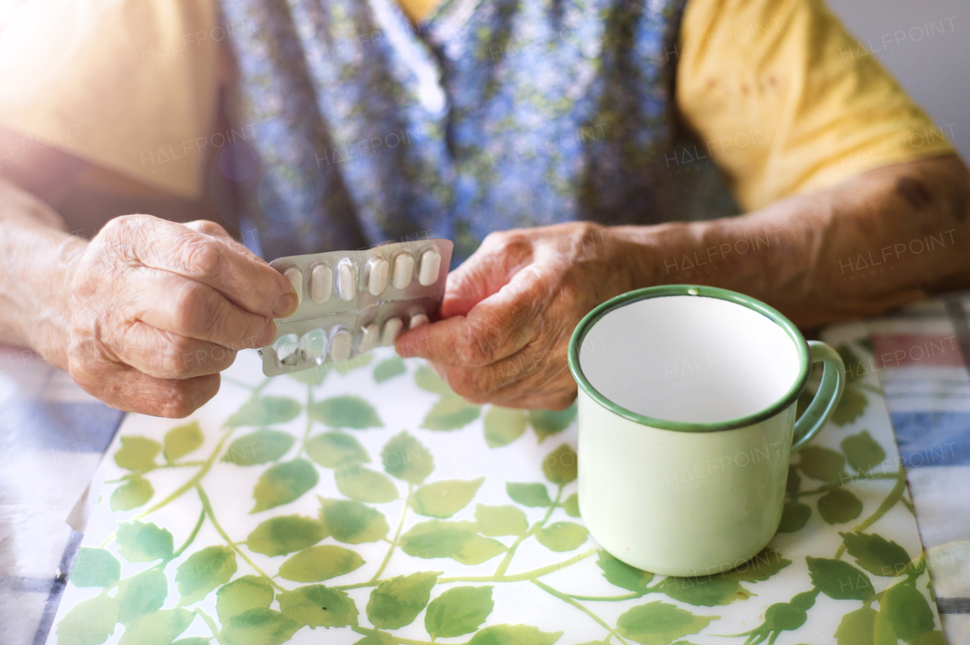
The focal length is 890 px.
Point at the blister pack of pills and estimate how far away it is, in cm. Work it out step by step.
Location: (356, 301)
Edges: (259, 350), (449, 255)
Span in pixels = sqrt((449 - 259)**2 + (350 - 255)**2) = 212 px
Real span ~ 8.5 cm
Distance = focal length * real span / span in pixels = 890 * 8.5 / 212 = 35.7 cm
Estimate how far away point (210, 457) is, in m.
0.381
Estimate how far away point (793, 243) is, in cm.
45.3
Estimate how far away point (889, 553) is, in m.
0.324
